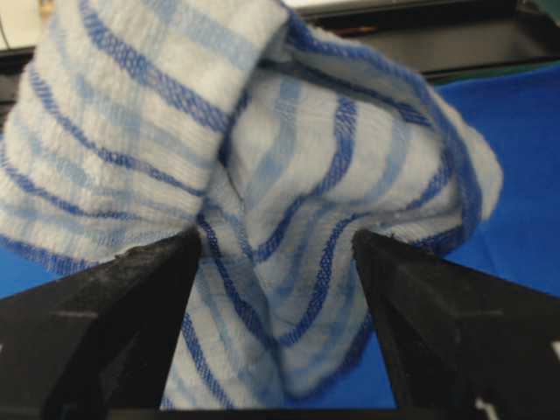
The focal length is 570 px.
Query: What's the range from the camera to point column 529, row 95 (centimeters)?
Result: Estimated at 55.2 cm.
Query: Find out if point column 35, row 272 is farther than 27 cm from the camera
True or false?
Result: true
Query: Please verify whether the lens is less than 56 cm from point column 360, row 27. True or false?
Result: false
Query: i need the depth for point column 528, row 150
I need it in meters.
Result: Approximately 0.497 m.
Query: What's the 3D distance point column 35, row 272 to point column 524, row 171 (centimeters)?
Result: Close to 40.1 cm.
